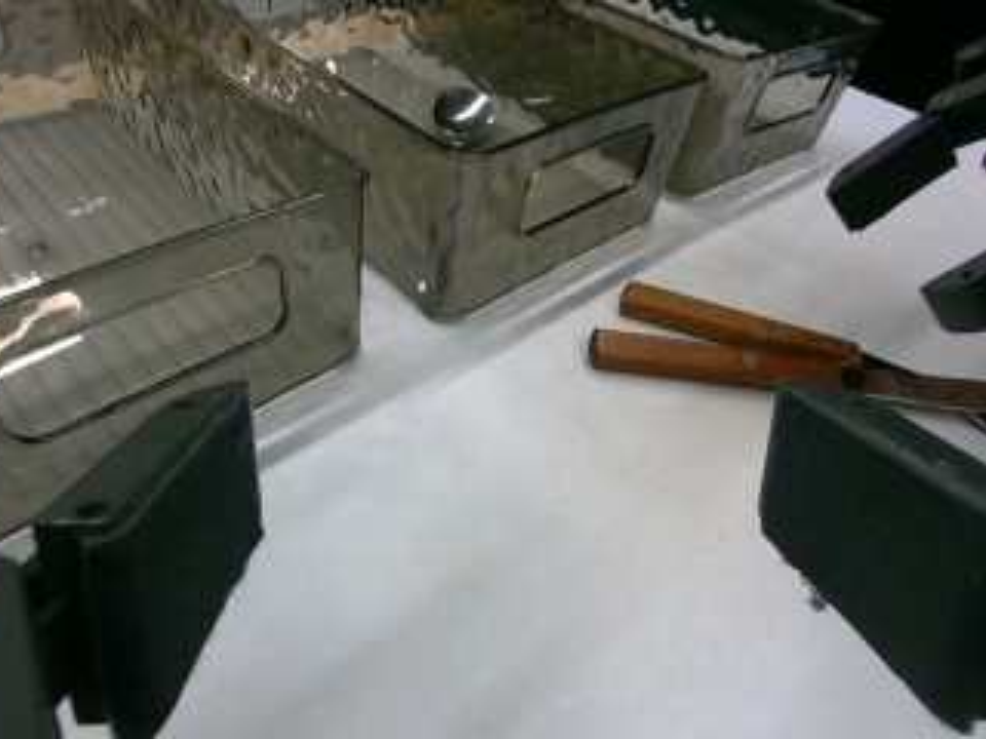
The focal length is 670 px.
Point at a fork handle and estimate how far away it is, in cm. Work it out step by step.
Pixel: (623, 352)
Edges: (589, 347), (840, 378)
Apparent span = sqrt((840 - 589)^2 + (378 - 347)^2) = 253 px
Actual span ≈ 10.0 cm
Distance from the camera = focal length * actual span / apparent span = 670 * 10.0 / 253 = 26.5 cm
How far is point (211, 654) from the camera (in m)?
0.175
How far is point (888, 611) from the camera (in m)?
0.076
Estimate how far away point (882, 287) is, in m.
0.332
